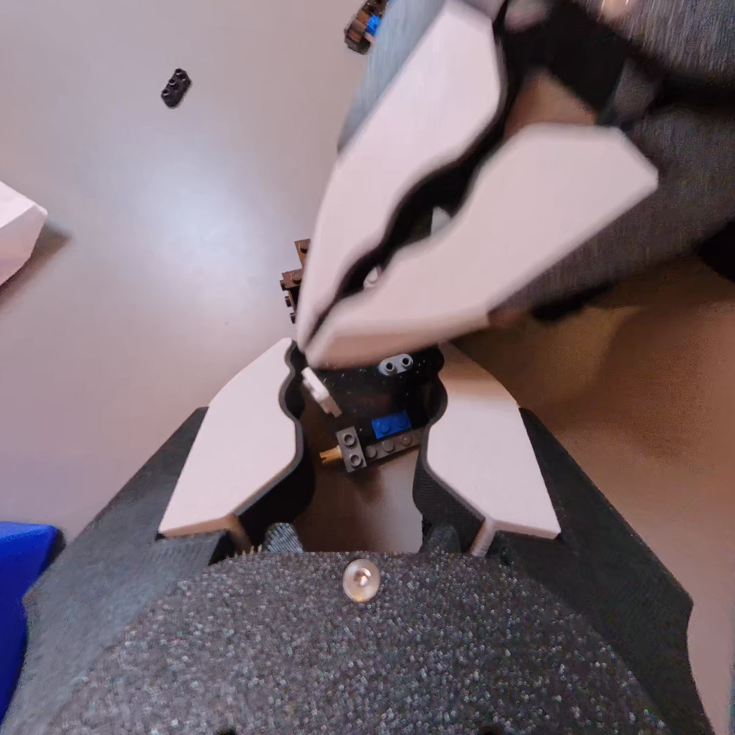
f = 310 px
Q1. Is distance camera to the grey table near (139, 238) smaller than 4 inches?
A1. nope

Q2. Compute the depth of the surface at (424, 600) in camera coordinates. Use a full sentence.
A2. The picture puts the surface at (424, 600) at a depth of 1.8 inches.

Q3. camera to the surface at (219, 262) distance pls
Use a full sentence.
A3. From where the picture was taken, the surface at (219, 262) is about 6.1 inches away.

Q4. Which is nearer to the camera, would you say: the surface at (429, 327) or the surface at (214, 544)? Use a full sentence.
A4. Measured from the camera, the closer of the surface at (429, 327) and the surface at (214, 544) is the surface at (214, 544).

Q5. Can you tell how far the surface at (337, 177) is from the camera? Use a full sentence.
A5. Looking through the camera, the surface at (337, 177) is about 3.3 inches away.

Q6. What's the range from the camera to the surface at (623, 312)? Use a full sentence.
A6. Measured from the camera, the surface at (623, 312) is 6.2 inches away.

